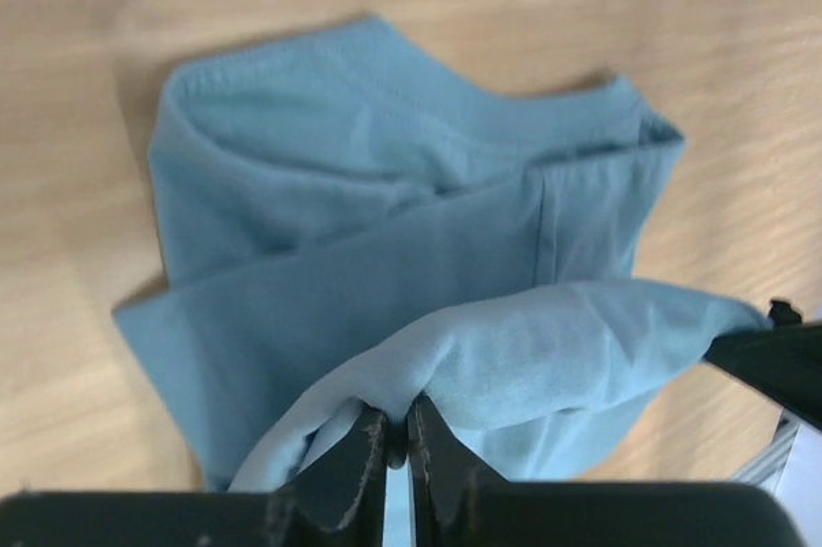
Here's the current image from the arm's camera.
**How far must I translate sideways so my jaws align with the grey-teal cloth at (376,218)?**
Probably 1.2 centimetres left.

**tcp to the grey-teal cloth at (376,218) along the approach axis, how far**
10.5 centimetres more.

